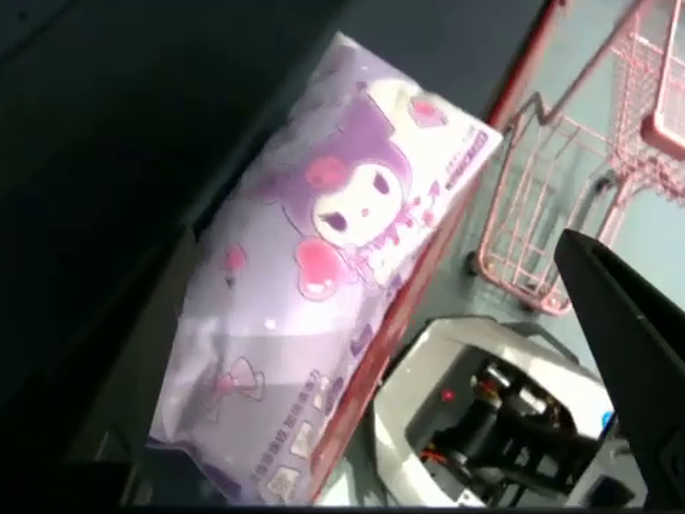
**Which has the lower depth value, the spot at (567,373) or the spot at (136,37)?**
That's the spot at (136,37).

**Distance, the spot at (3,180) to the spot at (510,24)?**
My estimate is 0.403 m.

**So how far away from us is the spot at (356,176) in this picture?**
That's 0.200 m.

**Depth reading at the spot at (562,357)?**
About 1.155 m.

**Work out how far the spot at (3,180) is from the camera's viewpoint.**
0.280 m or so.

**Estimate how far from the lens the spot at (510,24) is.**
Depth: 0.406 m.

